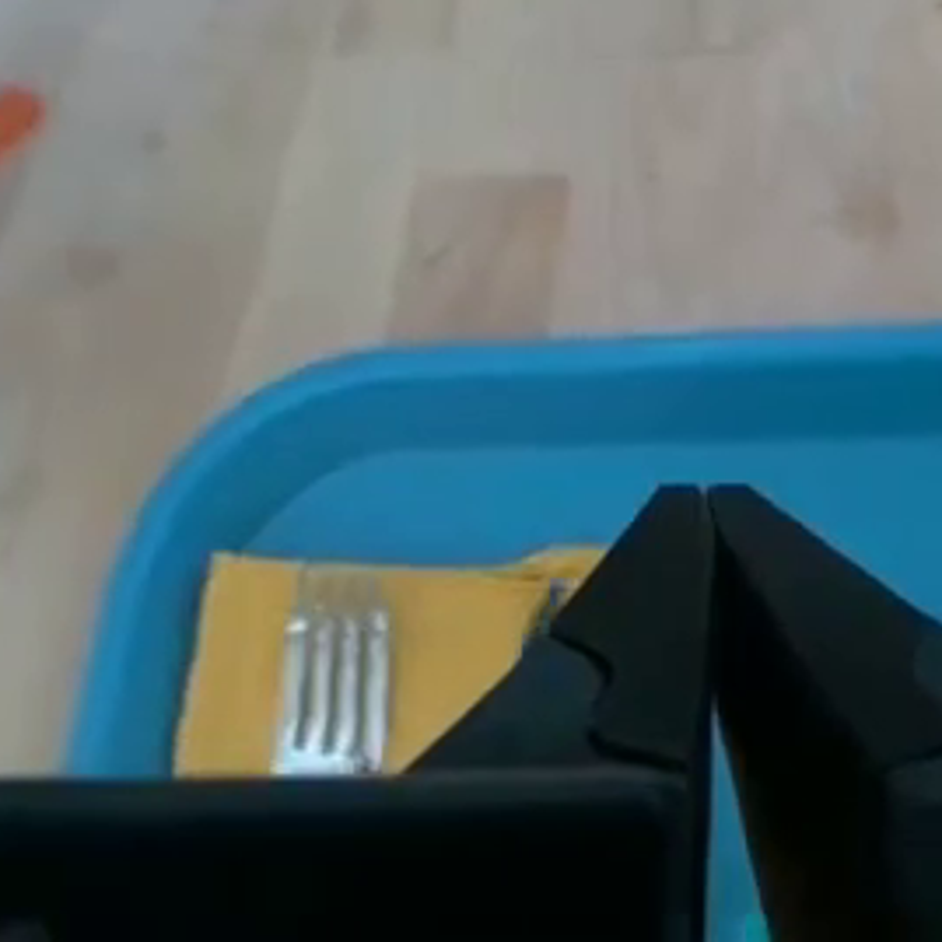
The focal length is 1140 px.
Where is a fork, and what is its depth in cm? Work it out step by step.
Location: (334, 726)
Edges: (280, 671), (389, 679)
Size in the image = sqrt((389 - 280)^2 + (679 - 671)^2) = 109 px
True size: about 2.7 cm
Distance from the camera = focal length * true size / size in the image = 1140 * 2.7 / 109 = 28.2 cm
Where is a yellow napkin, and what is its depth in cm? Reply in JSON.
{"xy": [463, 611], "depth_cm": 26.8}
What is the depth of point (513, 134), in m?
0.351
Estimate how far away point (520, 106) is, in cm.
35.6
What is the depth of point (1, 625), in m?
0.300
